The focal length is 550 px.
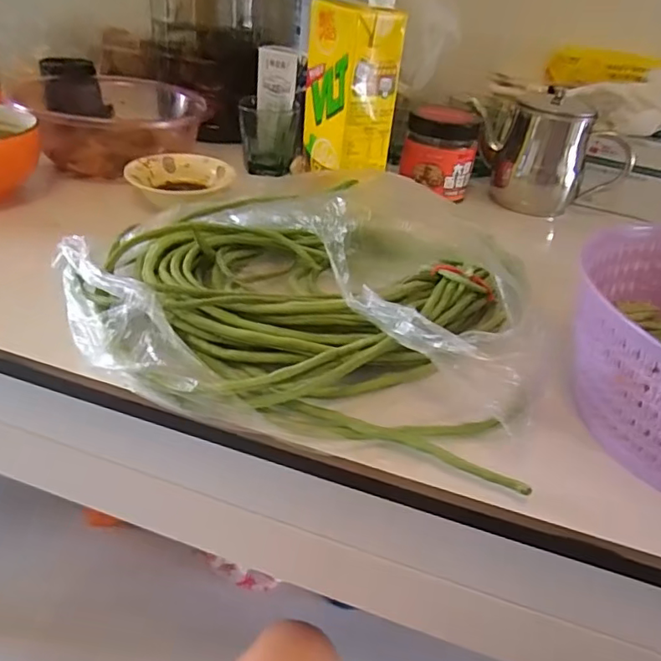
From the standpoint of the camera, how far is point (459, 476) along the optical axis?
0.310m

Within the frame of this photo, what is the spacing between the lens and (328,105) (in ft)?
1.865

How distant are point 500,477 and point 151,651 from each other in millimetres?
1451

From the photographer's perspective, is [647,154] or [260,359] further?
[647,154]

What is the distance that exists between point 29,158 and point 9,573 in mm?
1141

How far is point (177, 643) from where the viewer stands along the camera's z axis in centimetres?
142.6

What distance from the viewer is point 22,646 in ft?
4.269

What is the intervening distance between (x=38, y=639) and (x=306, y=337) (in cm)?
139.0

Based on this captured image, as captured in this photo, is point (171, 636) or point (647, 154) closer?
point (647, 154)

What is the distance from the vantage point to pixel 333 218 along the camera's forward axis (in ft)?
1.284

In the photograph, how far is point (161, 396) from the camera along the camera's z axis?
1.103 ft

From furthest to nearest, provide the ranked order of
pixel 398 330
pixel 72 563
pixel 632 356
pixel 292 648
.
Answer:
pixel 72 563
pixel 292 648
pixel 398 330
pixel 632 356

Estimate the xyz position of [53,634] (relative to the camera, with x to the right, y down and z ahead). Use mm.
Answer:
(-675, 740, 1337)

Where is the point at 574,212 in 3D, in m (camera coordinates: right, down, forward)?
(0.291, -0.141, 0.656)

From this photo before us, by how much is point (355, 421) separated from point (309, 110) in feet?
1.326

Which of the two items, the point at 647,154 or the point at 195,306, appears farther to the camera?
the point at 647,154

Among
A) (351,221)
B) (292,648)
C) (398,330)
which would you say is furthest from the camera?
(292,648)

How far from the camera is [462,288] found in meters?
0.429

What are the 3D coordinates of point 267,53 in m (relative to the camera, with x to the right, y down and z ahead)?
(-0.077, -0.336, 0.667)

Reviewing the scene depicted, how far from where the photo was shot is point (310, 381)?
338 mm

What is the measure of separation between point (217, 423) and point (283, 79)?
50.2cm

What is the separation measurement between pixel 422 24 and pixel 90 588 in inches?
56.40

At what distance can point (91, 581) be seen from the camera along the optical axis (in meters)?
1.379
